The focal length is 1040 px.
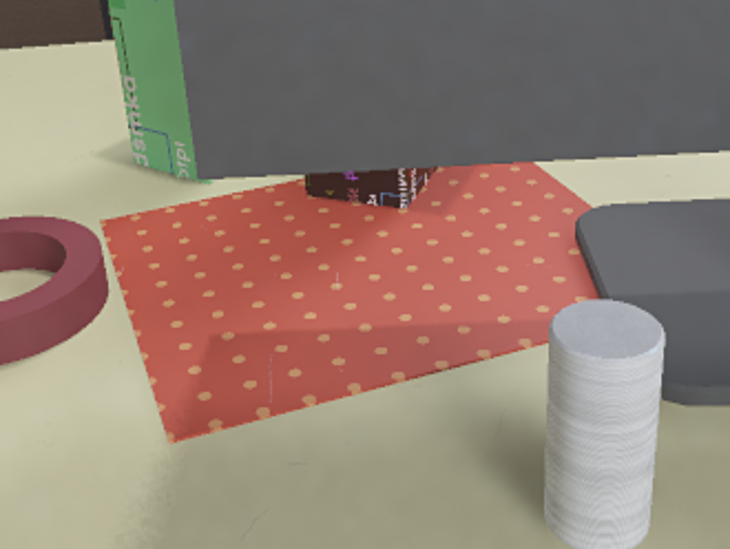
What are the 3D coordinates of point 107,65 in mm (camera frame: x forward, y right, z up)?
(876, -222, 180)

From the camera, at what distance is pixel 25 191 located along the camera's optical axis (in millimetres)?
665

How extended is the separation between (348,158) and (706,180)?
0.261 m

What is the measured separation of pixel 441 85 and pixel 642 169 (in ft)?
0.770

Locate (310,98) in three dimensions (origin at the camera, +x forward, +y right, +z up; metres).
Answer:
(0.456, -0.024, 0.078)

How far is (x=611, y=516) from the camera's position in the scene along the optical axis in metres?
0.370

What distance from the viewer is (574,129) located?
0.465 m

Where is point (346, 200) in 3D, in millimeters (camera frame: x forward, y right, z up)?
(623, -11, 45)

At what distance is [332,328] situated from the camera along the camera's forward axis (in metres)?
0.507

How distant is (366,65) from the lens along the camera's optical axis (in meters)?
0.448

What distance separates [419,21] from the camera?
17.26 inches

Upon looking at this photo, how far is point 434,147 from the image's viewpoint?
0.469 metres

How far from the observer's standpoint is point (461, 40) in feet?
1.454

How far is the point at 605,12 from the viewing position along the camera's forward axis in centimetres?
43.8
